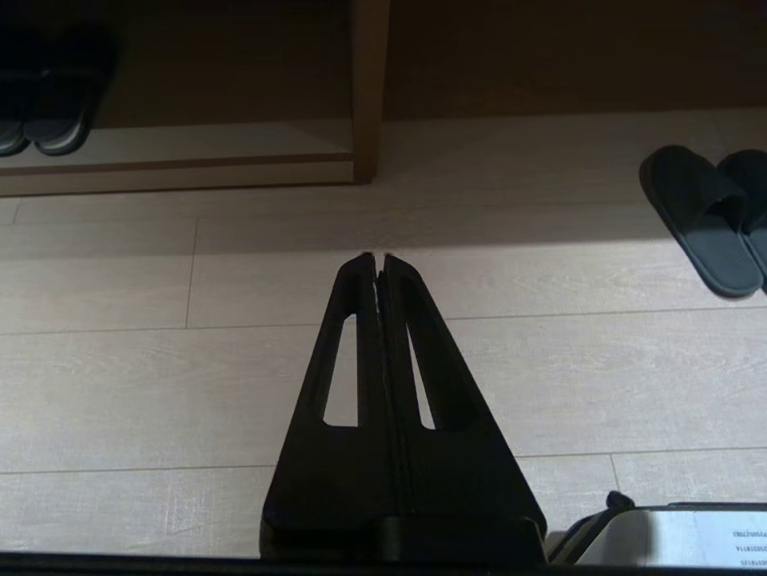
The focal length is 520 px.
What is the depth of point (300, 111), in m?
0.847
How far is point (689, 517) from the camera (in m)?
0.410
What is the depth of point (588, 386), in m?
0.714
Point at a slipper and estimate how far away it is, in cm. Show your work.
Pixel: (697, 198)
Opposite edges: (663, 147), (758, 288)
Apparent span = sqrt((758 - 663)^2 + (288 - 147)^2) = 170 px
Physical span: about 26.7 cm
Distance = focal length * physical span / apparent span = 520 * 26.7 / 170 = 81.7 cm
